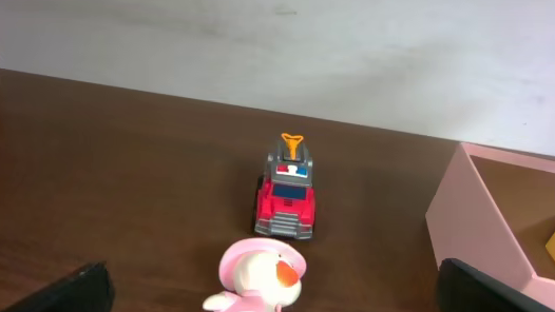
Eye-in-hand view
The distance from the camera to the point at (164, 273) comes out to 0.286 m.
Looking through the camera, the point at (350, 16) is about 0.534 m away.
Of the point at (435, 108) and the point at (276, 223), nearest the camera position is the point at (276, 223).
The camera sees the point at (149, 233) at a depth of 0.323 m.
